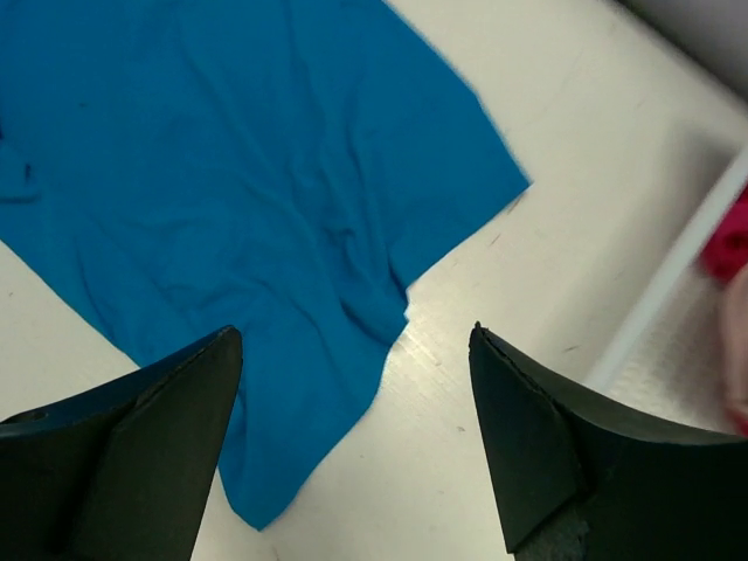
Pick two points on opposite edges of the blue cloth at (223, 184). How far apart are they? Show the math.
Real size ≈ 36.0 cm
Opposite edges: (78, 310), (406, 27)
Size in pixels = √((406 − 78)² + (310 − 27)²) = 433 px
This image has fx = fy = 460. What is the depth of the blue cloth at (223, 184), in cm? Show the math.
Distance = focal length × real size ÷ size in pixels = 460 × 36.0 ÷ 433 = 38.2 cm
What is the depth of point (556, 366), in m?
0.354
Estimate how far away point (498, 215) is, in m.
0.376
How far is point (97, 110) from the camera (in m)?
0.375
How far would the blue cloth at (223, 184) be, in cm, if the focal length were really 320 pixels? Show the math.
Distance = focal length × real size ÷ size in pixels = 320 × 36.0 ÷ 433 = 26.6 cm
